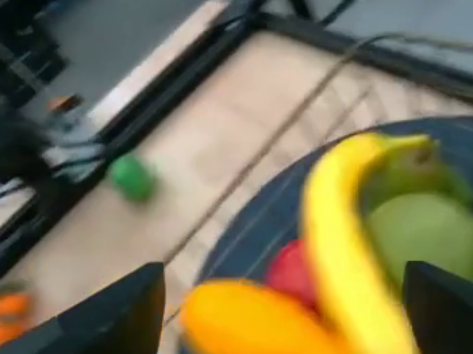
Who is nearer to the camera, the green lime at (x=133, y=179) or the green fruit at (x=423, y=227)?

That's the green fruit.

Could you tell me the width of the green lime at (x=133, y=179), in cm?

About 5.7 centimeters, judging by the image.

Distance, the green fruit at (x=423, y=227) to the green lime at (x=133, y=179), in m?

Roughly 0.356 meters in a straight line.

